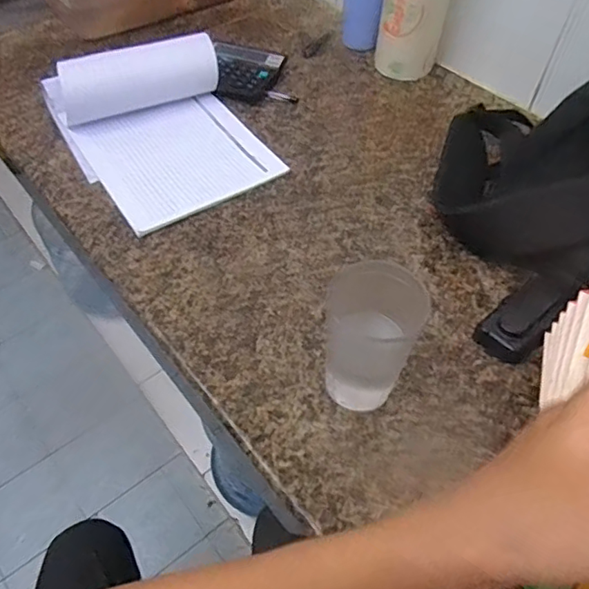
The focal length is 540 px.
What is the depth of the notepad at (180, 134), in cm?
69.1
